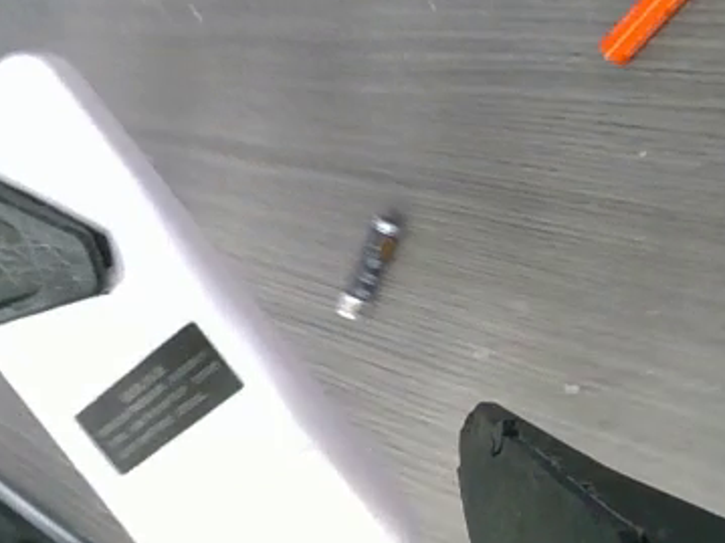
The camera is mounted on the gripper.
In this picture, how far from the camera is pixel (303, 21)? Pixel (303, 21) sits about 0.368 m away.
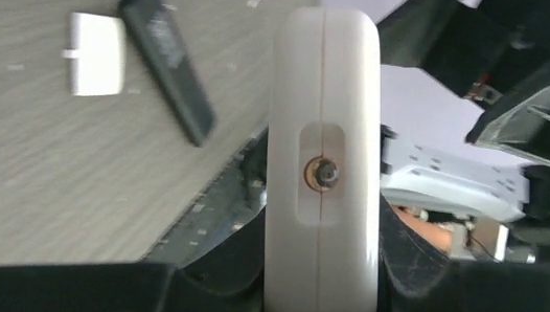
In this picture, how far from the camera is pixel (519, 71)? Pixel (519, 71) sits about 0.255 m away.
